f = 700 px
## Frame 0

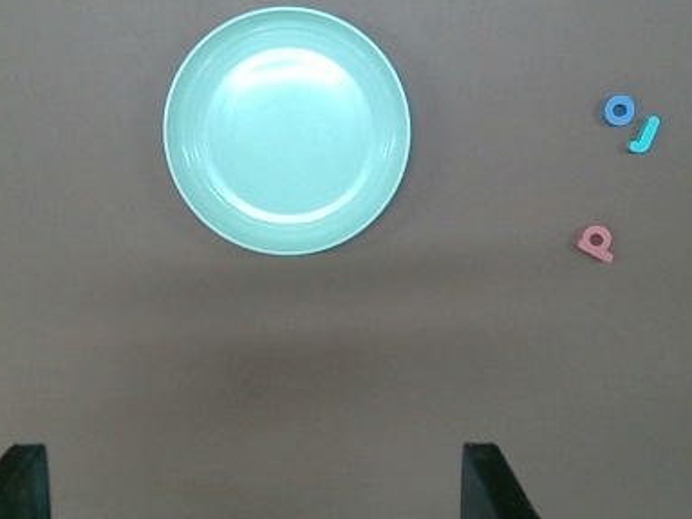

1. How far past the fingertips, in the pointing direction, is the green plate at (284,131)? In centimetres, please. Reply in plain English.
42.2 centimeters.
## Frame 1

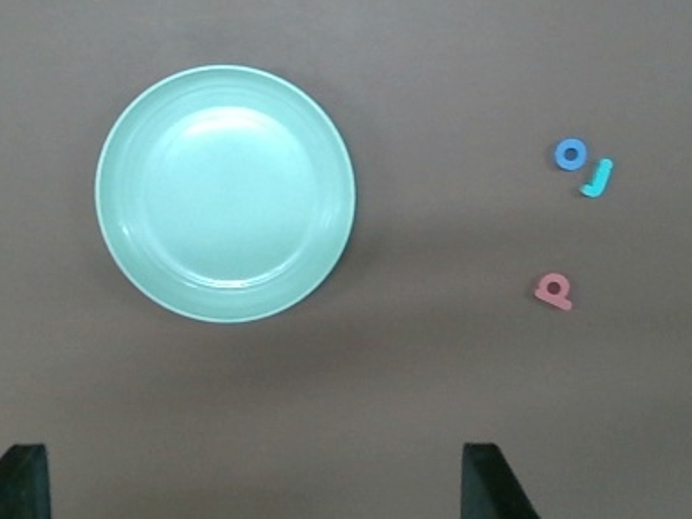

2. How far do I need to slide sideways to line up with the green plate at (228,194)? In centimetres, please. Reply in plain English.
About 4.8 centimeters to the left.
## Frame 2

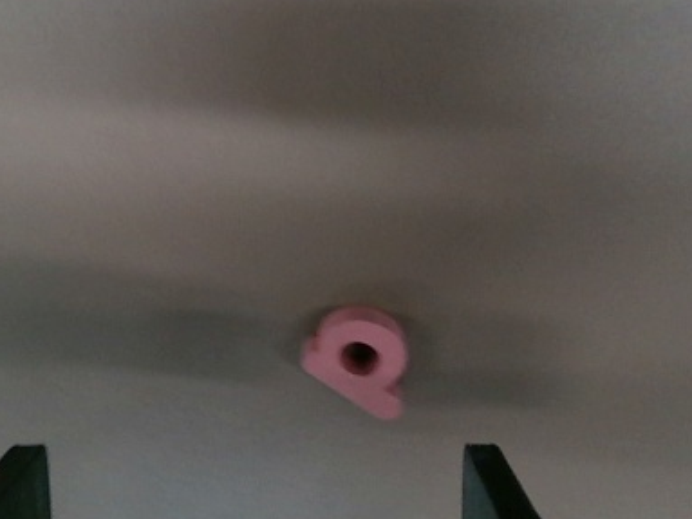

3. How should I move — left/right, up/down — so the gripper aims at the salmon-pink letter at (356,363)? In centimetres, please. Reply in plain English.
I'd say 2.6 centimeters to the right and 1.2 centimeters up.
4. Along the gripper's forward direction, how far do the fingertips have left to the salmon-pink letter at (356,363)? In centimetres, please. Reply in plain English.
3.2 centimeters ahead.
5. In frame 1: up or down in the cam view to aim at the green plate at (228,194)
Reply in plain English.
Direction: up.
